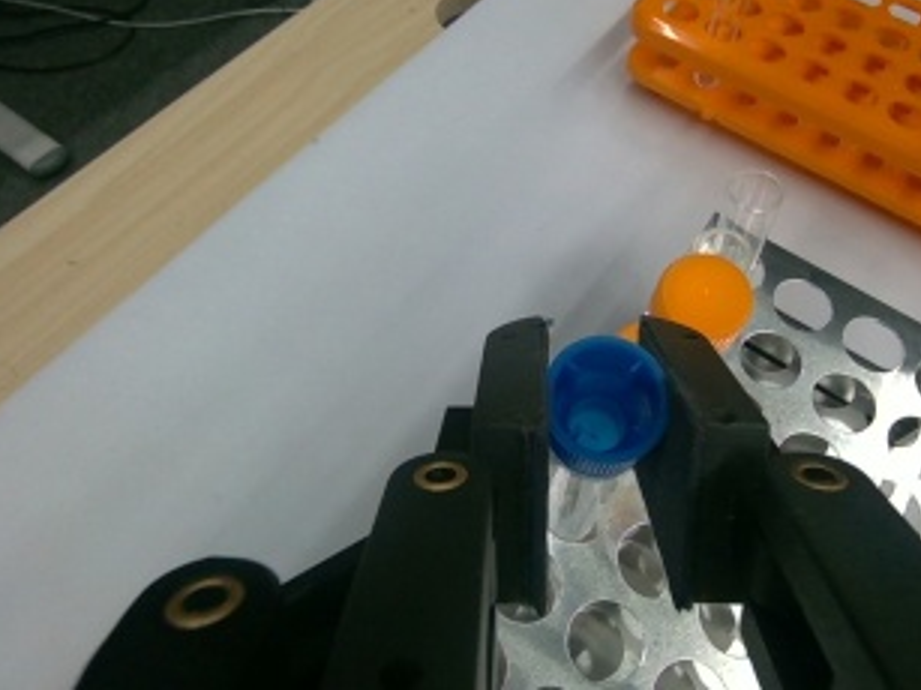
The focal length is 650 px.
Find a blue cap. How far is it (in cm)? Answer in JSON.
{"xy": [607, 397], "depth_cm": 9.4}
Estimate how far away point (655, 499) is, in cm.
9.1
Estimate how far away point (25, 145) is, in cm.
113.1
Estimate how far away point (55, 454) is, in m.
0.244
